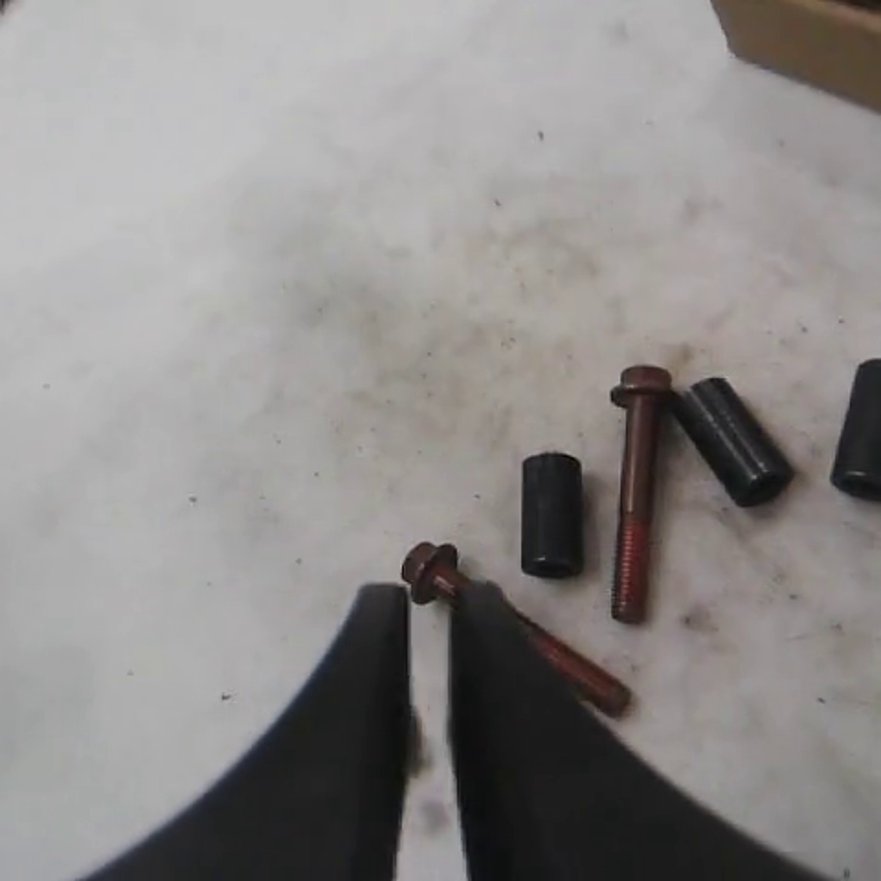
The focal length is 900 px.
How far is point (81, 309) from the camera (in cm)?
43.4
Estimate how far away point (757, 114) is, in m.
0.309
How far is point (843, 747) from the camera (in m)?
0.214
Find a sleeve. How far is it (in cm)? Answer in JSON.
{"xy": [551, 514], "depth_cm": 25.8}
